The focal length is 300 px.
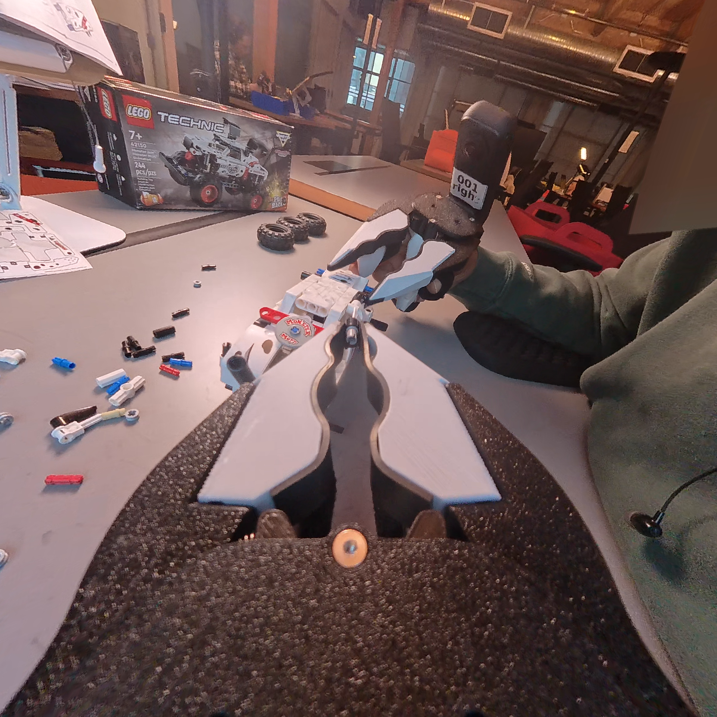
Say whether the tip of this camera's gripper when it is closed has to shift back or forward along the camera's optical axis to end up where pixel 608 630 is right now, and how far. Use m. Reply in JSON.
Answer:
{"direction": "back", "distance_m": 0.106}

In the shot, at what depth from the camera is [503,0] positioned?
4.49m

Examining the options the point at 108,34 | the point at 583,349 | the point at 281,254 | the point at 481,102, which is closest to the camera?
the point at 481,102

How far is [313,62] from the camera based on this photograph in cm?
386.4

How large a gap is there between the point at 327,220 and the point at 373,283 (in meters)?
0.27

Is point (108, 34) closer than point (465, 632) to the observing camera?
No

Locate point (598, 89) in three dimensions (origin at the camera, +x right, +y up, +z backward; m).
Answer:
(3.685, 4.133, -4.621)

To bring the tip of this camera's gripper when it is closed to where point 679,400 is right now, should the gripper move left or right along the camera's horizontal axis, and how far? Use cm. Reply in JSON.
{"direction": "right", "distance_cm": 23.9}

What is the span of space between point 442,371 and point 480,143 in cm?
20.8

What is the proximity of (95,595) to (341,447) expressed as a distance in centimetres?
17.8

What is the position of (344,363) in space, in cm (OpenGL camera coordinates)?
(-1.0, -0.4, -22.7)

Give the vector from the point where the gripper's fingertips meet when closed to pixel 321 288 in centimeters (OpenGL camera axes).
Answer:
(-2.6, 3.5, -5.7)

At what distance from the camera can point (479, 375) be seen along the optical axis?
344 millimetres

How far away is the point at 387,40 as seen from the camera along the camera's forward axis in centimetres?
457.7

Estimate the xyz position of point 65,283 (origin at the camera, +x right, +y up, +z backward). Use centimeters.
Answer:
(-27.6, 7.1, -28.3)

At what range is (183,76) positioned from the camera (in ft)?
11.25

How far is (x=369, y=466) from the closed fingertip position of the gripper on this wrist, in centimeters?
11.3

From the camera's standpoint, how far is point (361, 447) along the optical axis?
228 mm

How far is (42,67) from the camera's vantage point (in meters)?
0.27

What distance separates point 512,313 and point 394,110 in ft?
10.59

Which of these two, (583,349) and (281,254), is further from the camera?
(281,254)

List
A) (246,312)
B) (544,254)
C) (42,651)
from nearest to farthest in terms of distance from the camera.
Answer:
(42,651), (246,312), (544,254)

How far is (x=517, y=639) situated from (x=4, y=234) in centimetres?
48.1

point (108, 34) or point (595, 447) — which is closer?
point (595, 447)

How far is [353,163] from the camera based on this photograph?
48.33 inches

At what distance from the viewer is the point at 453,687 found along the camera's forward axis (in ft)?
0.13

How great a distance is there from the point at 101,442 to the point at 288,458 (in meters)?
0.18
